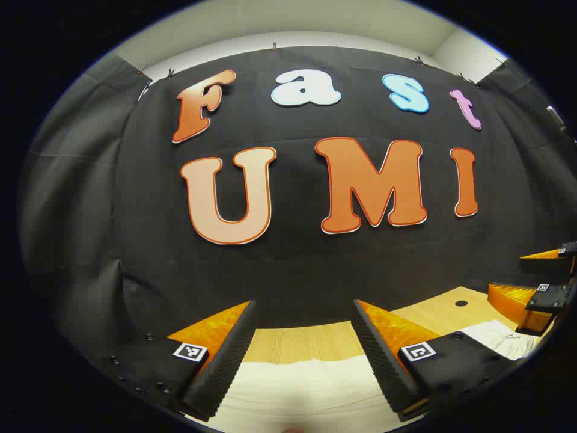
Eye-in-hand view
### What is the depth value of the surface at (x=347, y=264)? Roughly is fine.
That's 56 centimetres.

### How far from the camera would you say the surface at (x=423, y=177) is? Roughly is fine.
It's about 55 centimetres away.

### Distance of the surface at (x=296, y=321) from the lens? Roughly is fine.
Close to 57 centimetres.

### Find the distance between the surface at (x=298, y=356) and the camera. Roughly is fine.
43 centimetres from the camera.

